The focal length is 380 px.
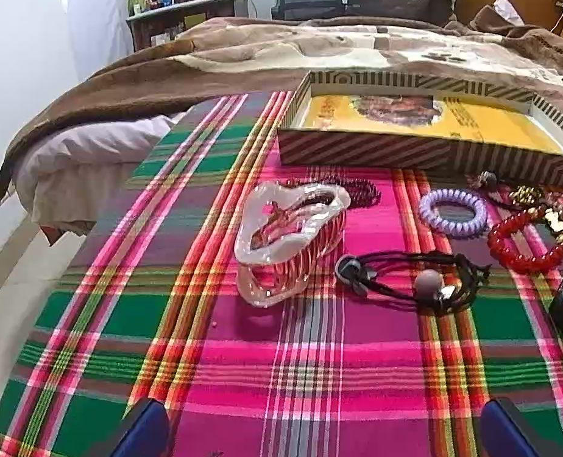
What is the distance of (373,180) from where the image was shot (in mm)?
303

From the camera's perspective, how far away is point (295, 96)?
0.397 m

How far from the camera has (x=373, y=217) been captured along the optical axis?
26.0 cm

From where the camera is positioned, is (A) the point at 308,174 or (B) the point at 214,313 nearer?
(B) the point at 214,313

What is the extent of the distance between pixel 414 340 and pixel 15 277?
142.5 centimetres

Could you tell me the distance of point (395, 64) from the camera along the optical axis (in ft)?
2.668

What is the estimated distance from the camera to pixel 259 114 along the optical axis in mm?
461

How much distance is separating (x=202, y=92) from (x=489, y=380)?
0.680 metres

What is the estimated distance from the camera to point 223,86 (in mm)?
713

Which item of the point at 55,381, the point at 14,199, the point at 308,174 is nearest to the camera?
the point at 55,381

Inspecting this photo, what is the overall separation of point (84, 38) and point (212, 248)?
2.058m

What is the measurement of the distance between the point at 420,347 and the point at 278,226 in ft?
0.334

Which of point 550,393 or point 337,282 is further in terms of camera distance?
point 337,282

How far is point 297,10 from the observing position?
2.326m

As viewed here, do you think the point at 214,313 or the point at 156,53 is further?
the point at 156,53

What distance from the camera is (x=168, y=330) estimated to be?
196 mm

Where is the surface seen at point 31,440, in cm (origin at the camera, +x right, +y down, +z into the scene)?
(-13.8, 10.2, 14.2)

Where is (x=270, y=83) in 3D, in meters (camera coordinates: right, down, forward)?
(-0.028, -0.292, 0.710)

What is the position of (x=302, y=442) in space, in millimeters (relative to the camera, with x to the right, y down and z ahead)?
(7, 88, 137)

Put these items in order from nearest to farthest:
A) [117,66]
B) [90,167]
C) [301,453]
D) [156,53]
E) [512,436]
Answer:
[512,436]
[301,453]
[90,167]
[117,66]
[156,53]

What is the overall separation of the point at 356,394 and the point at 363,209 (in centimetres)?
14.9

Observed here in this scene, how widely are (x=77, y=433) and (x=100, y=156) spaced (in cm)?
53.0

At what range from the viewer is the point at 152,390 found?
6.47 inches
